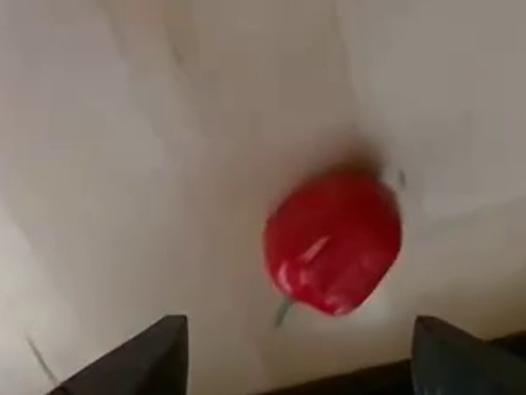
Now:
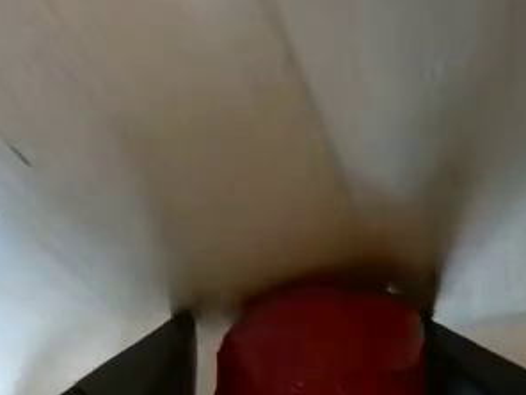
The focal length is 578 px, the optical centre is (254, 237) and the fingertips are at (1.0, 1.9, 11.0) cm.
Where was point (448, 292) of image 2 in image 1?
[411, 192]
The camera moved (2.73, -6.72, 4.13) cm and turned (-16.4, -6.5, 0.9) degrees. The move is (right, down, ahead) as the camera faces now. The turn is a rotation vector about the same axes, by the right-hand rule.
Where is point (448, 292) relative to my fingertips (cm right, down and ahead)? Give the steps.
In image 1: (411, 192)
Lens distortion: small
Without the rotation = (411, 192) rotated by (16.4, 6.5, -0.9) degrees = (496, 8)
Disparity in y = 8 - 292 = -284 px
Pixels from centre = 8 - 237 = -229 px
Depth = (focal length · move down - pixels from centre · move ahead) / disparity = (578 · (-6.72) - (-229) · 4.13) / (-284) = (-3884.16 - (-945.77)) / (-284) = -2938.39 / (-284) = 10.3 cm
Right of the camera = (x - centre x) · depth / focal length = (448 - 254) · 10.3 / 578 = 3.5 cm
Down from the camera = (y - centre y) · depth / focal length = (292 - 237) · 10.3 / 578 = 1.0 cm
From the fingertips = (right, down, depth) - fingertips = (3.5, 1.0, 10.3) - (1.0, 1.9, 11.0) = (2.5, -0.9, -0.7) cm
If I closed now, would that point be between the fingertips? maybe
